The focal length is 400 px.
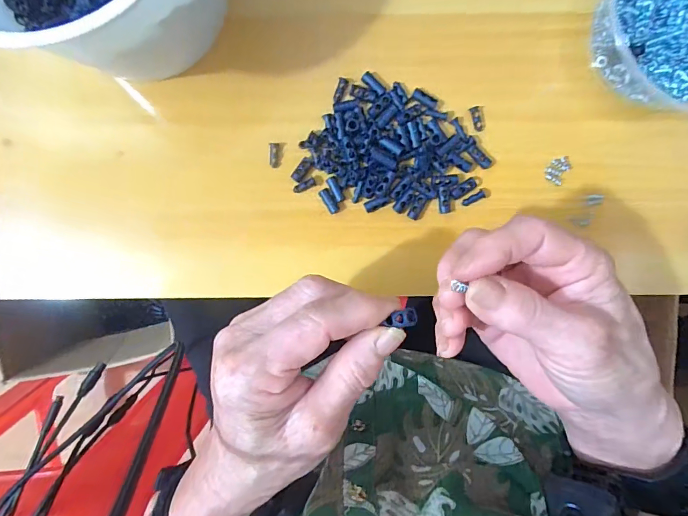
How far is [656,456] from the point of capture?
0.21 meters

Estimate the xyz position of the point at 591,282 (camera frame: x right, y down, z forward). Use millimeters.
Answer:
(117, 12, 189)

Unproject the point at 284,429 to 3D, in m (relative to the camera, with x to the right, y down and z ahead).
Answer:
(-0.026, 0.074, 0.173)

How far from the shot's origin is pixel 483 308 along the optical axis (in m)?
0.18

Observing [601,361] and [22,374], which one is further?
[22,374]

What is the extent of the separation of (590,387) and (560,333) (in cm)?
3.1

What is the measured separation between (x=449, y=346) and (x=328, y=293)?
0.212ft

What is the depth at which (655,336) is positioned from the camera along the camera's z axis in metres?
0.54

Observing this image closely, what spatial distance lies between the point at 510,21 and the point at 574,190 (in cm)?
13.1

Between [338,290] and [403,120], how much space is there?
0.493 ft

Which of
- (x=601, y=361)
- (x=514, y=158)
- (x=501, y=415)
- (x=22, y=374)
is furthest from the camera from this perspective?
(x=22, y=374)

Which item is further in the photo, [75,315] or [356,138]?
[75,315]

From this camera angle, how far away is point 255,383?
0.16 metres

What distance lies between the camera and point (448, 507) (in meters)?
0.23

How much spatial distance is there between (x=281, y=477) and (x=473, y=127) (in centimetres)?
24.8

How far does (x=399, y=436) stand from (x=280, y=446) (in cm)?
15.7

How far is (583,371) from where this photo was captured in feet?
0.58

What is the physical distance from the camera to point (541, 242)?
0.592 ft

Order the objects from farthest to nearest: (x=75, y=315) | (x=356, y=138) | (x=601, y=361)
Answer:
(x=75, y=315)
(x=356, y=138)
(x=601, y=361)

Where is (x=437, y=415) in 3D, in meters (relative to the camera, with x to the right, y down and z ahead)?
(0.075, 0.127, 0.322)

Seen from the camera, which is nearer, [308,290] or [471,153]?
[308,290]

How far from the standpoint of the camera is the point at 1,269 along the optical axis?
29.5cm

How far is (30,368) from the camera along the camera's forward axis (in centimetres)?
62.0
